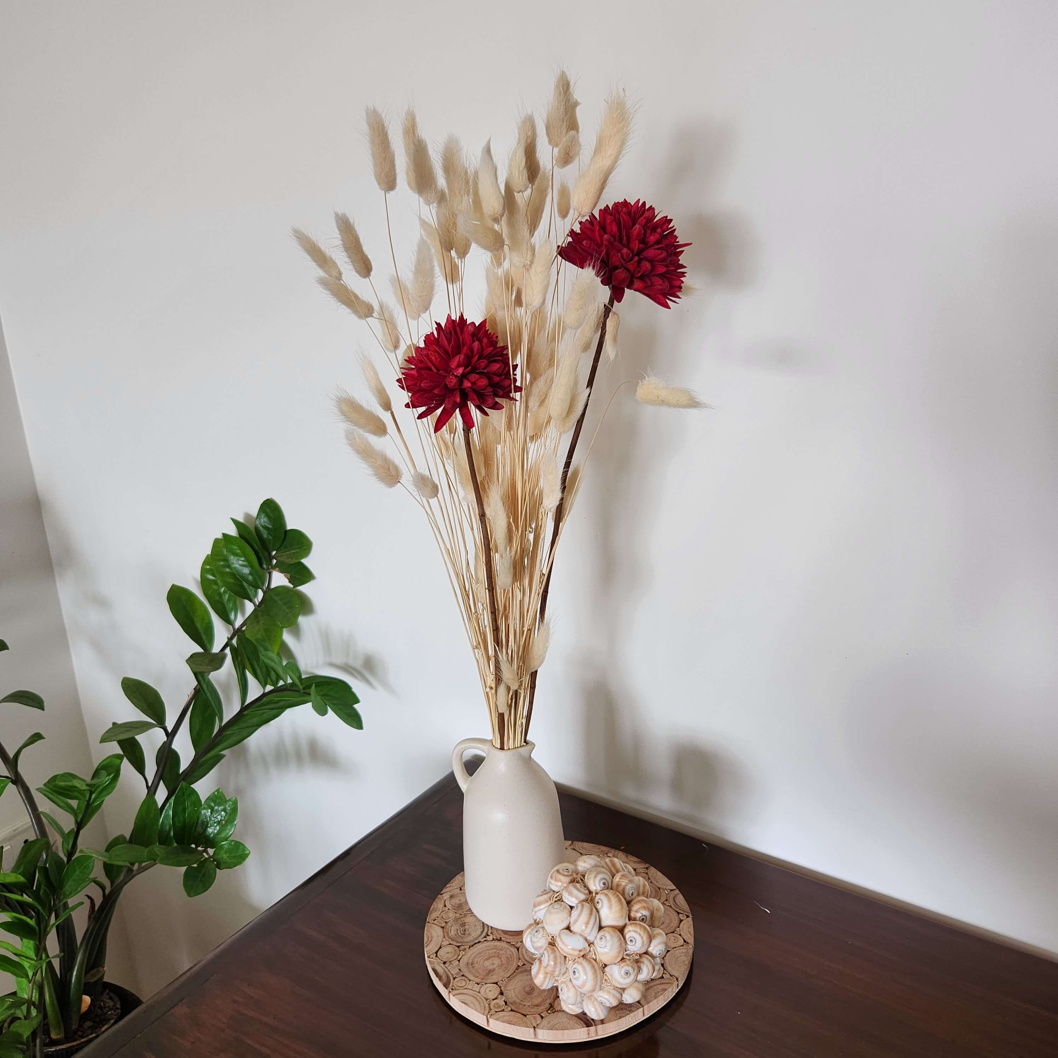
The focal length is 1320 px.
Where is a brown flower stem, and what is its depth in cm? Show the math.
Location: (563, 495)
Edge pixels: (525, 733), (610, 289)
Size in pixels = sqrt((610 - 525)^2 + (733 - 289)^2) = 452 px
Actual size ≈ 31.8 cm
Distance from the camera = focal length * actual size / size in pixels = 1320 * 31.8 / 452 = 92.9 cm
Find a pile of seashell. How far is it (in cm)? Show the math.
Location: (596, 934)
Edge pixels: (594, 1019), (598, 856)
Size in pixels = sqrt((598 - 594)^2 + (1019 - 856)^2) = 163 px
Actual size ≈ 11.2 cm
Distance from the camera = focal length * actual size / size in pixels = 1320 * 11.2 / 163 = 90.7 cm
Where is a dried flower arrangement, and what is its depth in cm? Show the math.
Location: (500, 359)
Edge pixels: (495, 745), (564, 73)
Size in pixels = sqrt((564 - 495)^2 + (745 - 73)^2) = 676 px
Actual size ≈ 46.1 cm
Distance from the camera = focal length * actual size / size in pixels = 1320 * 46.1 / 676 = 90.0 cm
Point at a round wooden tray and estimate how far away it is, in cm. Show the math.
Location: (506, 966)
Edge pixels: (430, 972), (690, 958)
Size in pixels = sqrt((690 - 430)^2 + (972 - 958)^2) = 260 px
Actual size ≈ 18.9 cm
Distance from the camera = focal length * actual size / size in pixels = 1320 * 18.9 / 260 = 96.0 cm
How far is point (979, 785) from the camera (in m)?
0.99
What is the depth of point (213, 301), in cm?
129.1
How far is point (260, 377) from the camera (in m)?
1.29
